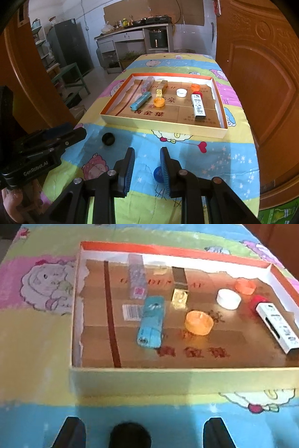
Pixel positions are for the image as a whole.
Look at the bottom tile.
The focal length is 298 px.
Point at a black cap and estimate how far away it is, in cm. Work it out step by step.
Location: (130, 442)
Opposite edges: (108, 443), (151, 443)
Size in the image = 151 − 108 = 43 px
Real size ≈ 3.2 cm
Distance = focal length × real size ÷ size in the image = 298 × 3.2 ÷ 43 = 22.2 cm
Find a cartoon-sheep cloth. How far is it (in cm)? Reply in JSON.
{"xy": [35, 325], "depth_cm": 29.1}
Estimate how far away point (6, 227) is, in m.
1.493
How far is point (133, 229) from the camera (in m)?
0.514
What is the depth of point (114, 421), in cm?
22.8
